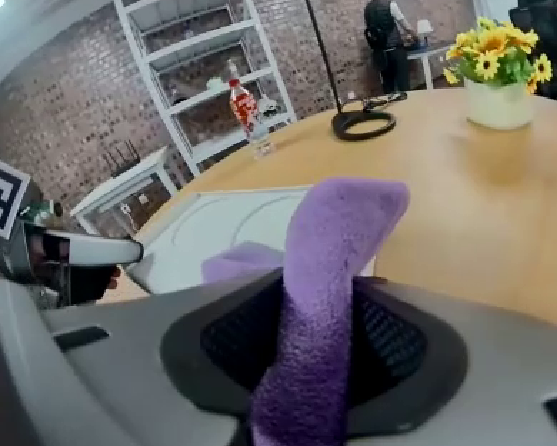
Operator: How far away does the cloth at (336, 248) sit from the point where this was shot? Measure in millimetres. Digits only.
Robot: 96
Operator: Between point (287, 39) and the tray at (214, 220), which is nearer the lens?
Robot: tray at (214, 220)
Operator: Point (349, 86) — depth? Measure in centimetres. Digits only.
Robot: 233.7
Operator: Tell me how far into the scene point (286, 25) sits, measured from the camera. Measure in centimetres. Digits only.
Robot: 178.2
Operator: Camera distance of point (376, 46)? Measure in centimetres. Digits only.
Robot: 173.2
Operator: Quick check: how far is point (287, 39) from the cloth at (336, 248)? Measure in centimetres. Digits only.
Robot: 272.5
